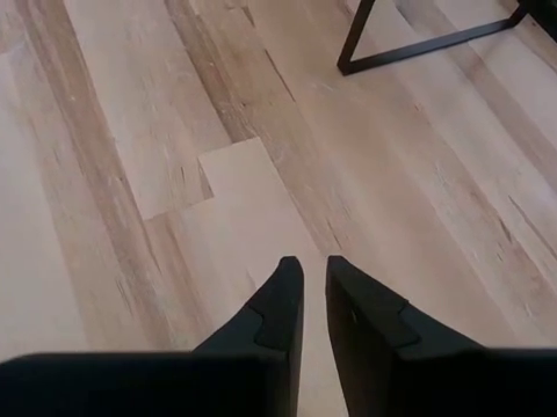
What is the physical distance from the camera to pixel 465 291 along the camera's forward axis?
0.23m

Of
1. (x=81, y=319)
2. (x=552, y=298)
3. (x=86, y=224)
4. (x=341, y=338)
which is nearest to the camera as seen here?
(x=341, y=338)

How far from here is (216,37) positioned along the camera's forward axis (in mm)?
288

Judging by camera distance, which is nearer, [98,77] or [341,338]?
[341,338]

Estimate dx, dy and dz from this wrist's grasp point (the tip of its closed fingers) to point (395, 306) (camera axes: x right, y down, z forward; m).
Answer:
(0.011, 0.000, -0.036)

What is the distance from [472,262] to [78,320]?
0.23m

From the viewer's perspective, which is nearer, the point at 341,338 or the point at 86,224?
the point at 341,338

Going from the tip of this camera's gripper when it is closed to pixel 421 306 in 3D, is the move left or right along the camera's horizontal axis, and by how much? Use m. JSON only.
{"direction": "right", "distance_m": 0.074}

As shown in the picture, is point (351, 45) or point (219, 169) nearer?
point (219, 169)

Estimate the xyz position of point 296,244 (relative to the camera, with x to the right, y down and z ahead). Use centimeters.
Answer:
(1.1, 2.2, 22.6)

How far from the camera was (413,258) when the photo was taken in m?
0.23

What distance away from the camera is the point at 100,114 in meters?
0.24

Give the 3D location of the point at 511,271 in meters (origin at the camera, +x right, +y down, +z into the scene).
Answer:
(0.151, 0.041, 0.242)

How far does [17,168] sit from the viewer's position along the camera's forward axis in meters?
0.22

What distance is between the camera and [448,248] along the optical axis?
0.24m

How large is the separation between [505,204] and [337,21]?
7.79 inches

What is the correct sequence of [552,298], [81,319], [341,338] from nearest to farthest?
[341,338], [81,319], [552,298]

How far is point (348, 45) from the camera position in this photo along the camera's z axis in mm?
273

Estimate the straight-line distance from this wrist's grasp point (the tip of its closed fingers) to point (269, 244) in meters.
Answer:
0.12

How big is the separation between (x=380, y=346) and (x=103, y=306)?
0.559 feet

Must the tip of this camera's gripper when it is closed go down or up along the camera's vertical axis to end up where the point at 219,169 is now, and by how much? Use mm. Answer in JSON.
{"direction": "up", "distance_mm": 43}

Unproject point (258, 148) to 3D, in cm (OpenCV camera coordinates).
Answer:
(-1.3, -3.9, 25.1)

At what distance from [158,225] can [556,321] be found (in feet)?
0.82

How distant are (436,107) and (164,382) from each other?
0.31 metres

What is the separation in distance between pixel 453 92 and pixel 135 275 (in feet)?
0.90

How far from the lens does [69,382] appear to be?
0.117 feet

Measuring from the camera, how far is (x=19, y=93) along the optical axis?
0.24 metres
